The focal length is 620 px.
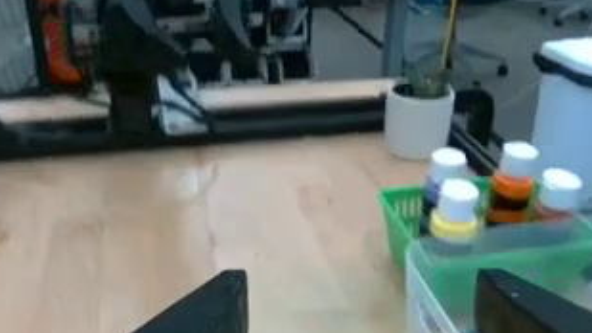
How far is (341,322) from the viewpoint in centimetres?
46.0

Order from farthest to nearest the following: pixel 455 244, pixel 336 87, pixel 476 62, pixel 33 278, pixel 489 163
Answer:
pixel 476 62 → pixel 336 87 → pixel 489 163 → pixel 33 278 → pixel 455 244

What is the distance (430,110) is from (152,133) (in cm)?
31.1

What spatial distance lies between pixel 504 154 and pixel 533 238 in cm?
8.5

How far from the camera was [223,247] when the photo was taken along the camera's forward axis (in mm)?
542

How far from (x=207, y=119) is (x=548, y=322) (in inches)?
26.14

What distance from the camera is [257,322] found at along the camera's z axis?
18.02 inches

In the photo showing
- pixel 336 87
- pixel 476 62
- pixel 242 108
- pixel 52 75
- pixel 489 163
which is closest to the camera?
pixel 489 163

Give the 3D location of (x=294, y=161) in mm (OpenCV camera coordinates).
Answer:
(-2, -5, 691)

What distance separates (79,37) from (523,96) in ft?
9.957

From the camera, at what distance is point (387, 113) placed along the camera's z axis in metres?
0.705

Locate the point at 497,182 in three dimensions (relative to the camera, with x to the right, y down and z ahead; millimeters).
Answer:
(165, 14, 506)

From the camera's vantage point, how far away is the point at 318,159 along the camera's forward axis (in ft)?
2.288

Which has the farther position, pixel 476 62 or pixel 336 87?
pixel 476 62

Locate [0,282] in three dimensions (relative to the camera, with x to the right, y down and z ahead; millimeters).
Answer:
(-236, 93, 491)

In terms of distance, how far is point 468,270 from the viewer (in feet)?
1.452

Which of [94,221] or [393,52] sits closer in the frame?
[94,221]

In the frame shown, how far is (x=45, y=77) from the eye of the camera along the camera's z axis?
2633 millimetres

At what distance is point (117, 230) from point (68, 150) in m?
0.169

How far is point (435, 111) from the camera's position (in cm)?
67.7

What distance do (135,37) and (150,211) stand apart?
0.182 m

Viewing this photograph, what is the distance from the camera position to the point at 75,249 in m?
0.534

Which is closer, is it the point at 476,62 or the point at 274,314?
the point at 274,314
